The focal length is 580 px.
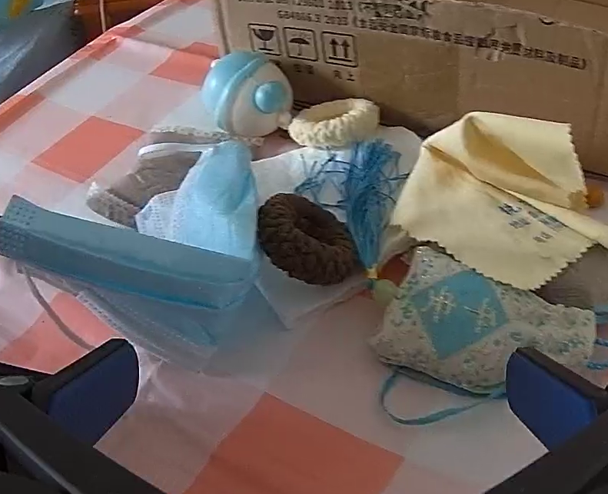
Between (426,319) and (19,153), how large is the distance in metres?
0.27

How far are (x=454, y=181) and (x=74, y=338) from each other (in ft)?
0.58

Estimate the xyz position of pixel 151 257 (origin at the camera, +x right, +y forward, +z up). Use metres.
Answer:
(-0.048, 0.175, -0.004)

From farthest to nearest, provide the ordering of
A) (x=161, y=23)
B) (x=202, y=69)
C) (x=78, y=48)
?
(x=78, y=48) → (x=161, y=23) → (x=202, y=69)

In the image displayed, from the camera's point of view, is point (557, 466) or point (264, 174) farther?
point (264, 174)

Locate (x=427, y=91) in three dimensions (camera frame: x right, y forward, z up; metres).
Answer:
(0.062, 0.275, 0.078)

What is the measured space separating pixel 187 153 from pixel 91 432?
187 mm

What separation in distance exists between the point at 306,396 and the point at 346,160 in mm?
124

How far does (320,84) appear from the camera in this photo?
308 mm

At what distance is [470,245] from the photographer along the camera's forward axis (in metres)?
0.21

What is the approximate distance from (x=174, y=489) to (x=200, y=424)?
2.6 cm

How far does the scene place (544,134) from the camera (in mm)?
200

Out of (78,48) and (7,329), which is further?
(78,48)

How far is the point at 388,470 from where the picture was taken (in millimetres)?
172

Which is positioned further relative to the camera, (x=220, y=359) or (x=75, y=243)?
(x=220, y=359)

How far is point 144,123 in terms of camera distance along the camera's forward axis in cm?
33.8

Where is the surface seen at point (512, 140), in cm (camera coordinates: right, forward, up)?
(8.4, 21.8, 4.3)

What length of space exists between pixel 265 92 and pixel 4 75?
1.661 feet

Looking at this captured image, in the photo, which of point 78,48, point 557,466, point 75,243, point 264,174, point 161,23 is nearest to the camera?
point 557,466

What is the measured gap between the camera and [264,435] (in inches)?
7.30

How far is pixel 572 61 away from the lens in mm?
222

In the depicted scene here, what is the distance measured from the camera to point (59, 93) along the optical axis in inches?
14.86

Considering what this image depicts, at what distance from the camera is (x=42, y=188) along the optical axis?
0.30 m
